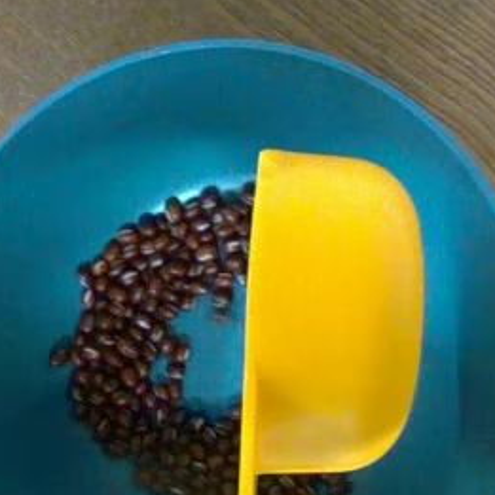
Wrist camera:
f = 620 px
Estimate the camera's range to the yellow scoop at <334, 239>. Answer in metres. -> About 0.104 metres.
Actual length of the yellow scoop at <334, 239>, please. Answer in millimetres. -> I make the yellow scoop at <334, 239> about 56 millimetres.
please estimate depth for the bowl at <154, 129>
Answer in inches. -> Around 7.6 inches.
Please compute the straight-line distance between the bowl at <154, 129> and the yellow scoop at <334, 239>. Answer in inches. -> It's about 4.3 inches.
